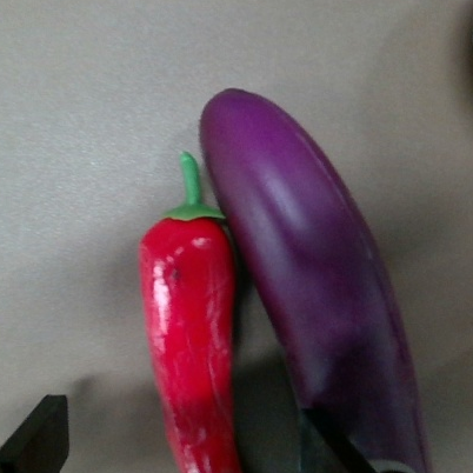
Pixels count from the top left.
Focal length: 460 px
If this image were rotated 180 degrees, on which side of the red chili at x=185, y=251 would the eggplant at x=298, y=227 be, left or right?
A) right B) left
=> B
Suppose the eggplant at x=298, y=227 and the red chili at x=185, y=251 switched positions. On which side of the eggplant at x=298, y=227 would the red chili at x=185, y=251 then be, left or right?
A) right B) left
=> A
